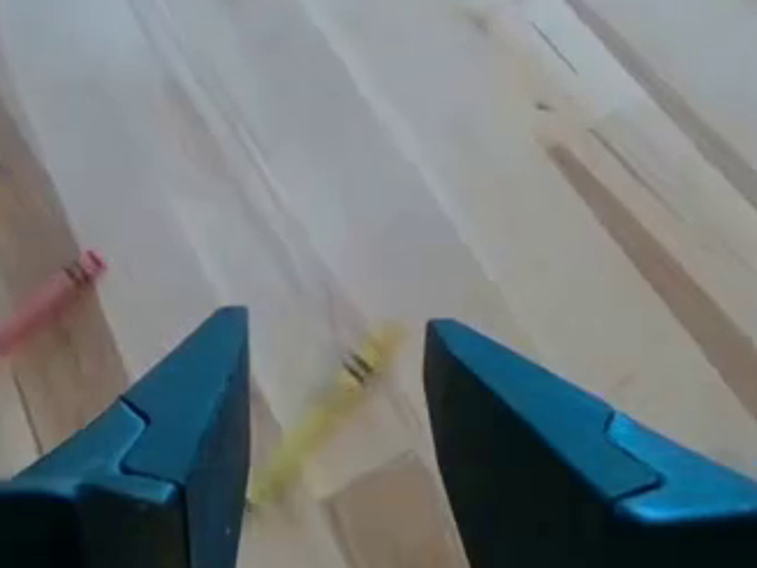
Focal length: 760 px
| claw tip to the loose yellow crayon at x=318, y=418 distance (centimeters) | 16.3 |
